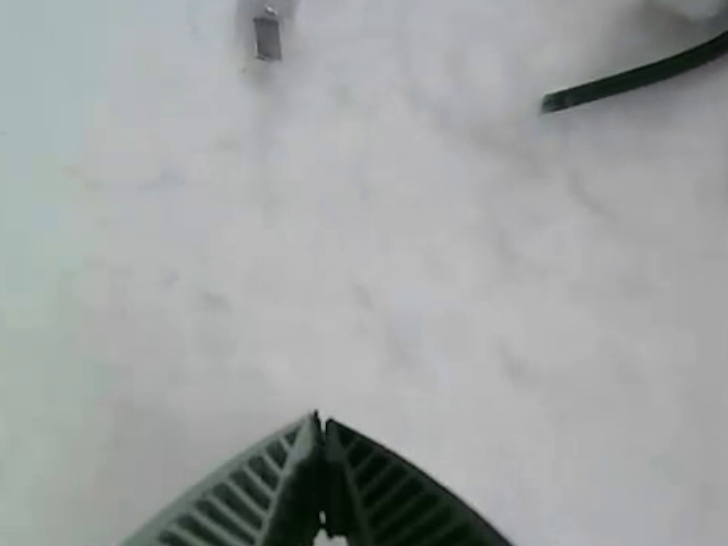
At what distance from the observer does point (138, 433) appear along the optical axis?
0.173 meters

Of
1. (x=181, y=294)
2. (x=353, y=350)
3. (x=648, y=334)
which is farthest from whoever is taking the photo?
(x=181, y=294)

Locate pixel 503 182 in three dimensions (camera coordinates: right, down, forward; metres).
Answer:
(0.029, -0.019, 0.153)

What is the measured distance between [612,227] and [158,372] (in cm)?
10.9

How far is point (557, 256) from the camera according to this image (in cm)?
14.4

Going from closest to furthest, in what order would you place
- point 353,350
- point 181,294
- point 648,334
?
point 648,334
point 353,350
point 181,294

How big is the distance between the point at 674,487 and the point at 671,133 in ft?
0.220

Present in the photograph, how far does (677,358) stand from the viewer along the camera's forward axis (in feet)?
0.431

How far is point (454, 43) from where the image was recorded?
16.5cm

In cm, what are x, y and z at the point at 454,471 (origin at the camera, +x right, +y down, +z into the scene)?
(1.8, 4.0, 14.2)

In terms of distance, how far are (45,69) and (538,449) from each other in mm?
176

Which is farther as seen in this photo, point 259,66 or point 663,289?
point 259,66

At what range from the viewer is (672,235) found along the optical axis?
0.449ft

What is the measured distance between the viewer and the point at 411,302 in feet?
0.506

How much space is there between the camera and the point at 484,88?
0.160 m

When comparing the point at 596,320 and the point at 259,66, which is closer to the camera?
the point at 596,320

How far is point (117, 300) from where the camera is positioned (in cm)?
18.5

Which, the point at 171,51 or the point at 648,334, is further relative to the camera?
the point at 171,51

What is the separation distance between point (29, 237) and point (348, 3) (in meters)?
0.107

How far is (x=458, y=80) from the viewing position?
16.3cm

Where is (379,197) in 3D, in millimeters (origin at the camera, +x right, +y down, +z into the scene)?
(3, -17, 164)

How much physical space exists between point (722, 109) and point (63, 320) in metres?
0.162

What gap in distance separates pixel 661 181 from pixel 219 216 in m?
0.101
